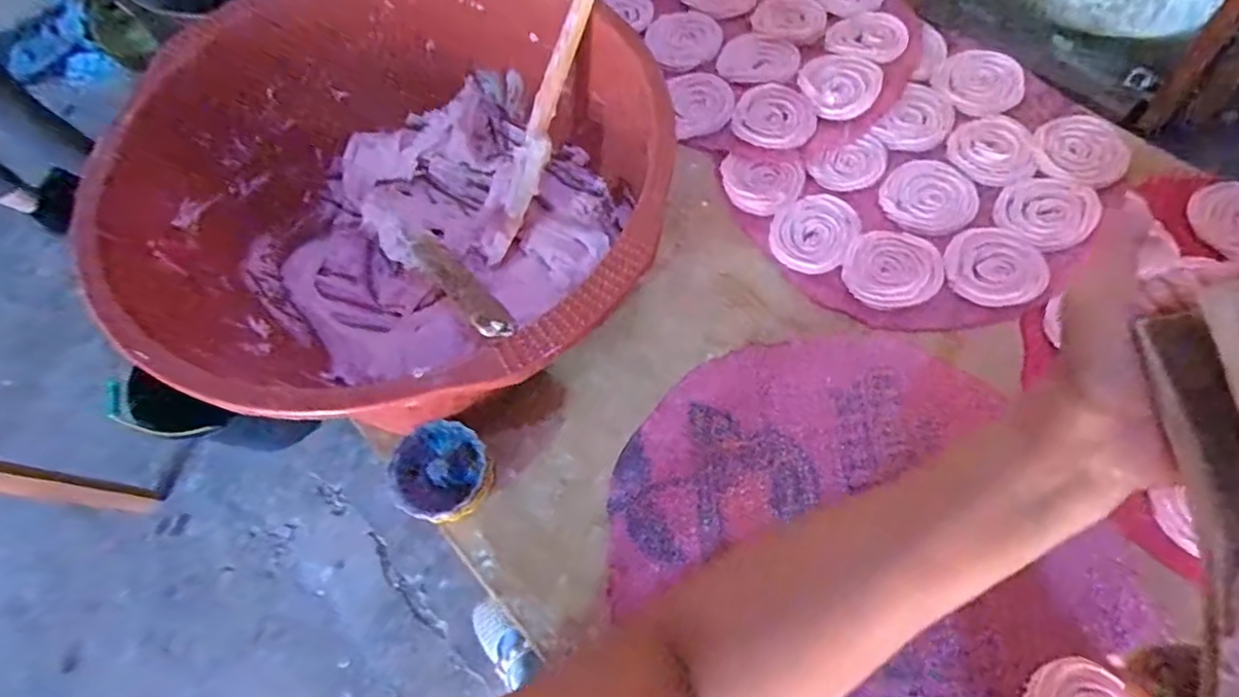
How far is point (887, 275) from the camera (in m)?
0.52
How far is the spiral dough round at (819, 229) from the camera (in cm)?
54.0
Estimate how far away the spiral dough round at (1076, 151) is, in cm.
56.4
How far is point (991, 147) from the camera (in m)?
0.57
